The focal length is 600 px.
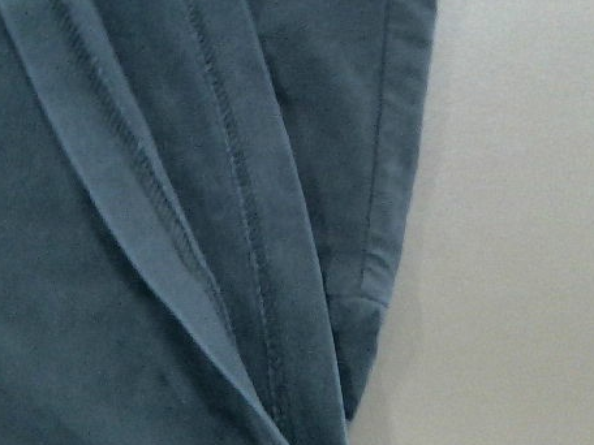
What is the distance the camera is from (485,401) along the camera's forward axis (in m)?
0.207

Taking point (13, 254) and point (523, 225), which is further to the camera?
point (523, 225)

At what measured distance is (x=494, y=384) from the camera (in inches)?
8.18

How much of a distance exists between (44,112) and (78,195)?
0.030 metres

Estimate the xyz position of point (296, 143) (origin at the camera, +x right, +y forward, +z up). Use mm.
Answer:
(0, 201, 26)

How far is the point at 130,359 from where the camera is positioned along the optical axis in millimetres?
189

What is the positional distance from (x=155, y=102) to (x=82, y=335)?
8.0 cm

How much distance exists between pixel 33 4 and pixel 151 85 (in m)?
0.049

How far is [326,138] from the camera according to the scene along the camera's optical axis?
0.202 metres

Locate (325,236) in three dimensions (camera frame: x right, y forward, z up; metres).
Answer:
(0.009, 0.199, -0.004)

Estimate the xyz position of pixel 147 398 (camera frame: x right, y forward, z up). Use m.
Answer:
(-0.047, 0.187, -0.055)

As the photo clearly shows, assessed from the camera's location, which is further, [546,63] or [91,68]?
[546,63]

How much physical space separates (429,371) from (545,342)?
41mm

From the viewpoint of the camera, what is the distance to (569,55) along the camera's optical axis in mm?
219

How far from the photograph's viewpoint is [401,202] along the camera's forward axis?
0.203 m

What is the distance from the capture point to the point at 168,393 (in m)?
0.188

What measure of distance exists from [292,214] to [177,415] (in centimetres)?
7.3

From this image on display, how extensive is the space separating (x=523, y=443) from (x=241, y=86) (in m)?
0.152

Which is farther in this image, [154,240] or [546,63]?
[546,63]

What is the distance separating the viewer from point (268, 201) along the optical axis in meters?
0.195

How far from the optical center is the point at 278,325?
190mm
